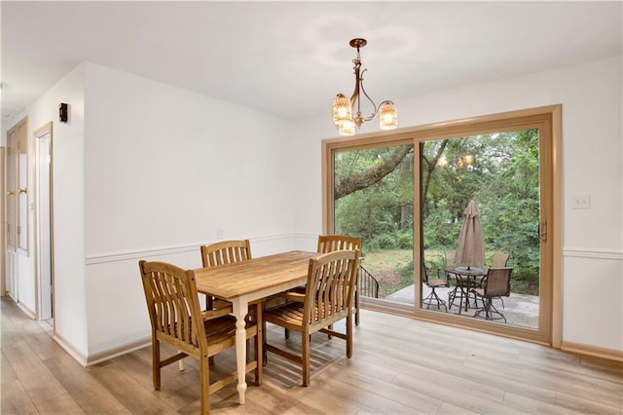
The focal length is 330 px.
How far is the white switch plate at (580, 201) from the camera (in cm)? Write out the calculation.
Edges: (572, 201), (590, 201)
Actual span ≈ 15.0 cm
Span in pixels = 590 - 572 = 18 px
Distance = focal length * actual span / span in pixels = 330 * 15.0 / 18 = 275.0 cm
